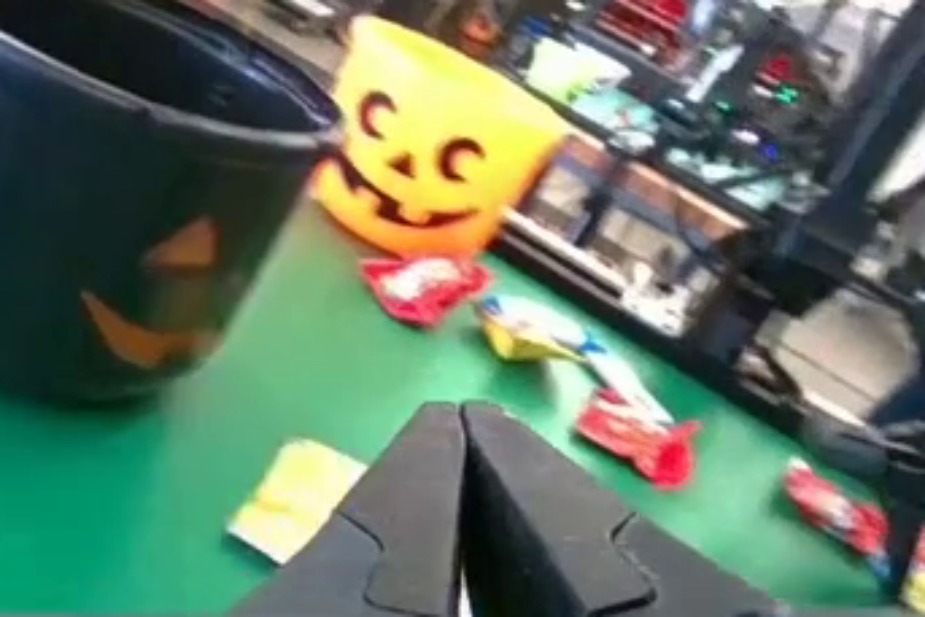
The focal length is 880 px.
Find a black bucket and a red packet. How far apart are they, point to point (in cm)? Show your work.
Black bucket: at (106, 138), depth ≈ 25.9 cm
Red packet: at (419, 286), depth ≈ 56.6 cm
Offset in the image plane ≈ 11.2 cm
Depth offset = 56.6 - 25.9 = 30.7 cm
Distance = √(offset in the image plane² + depth offset²) = √(11.2² + 30.7²) = 32.7 cm
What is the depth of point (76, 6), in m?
0.393
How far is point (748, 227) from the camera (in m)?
0.717
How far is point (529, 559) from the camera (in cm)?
7.3
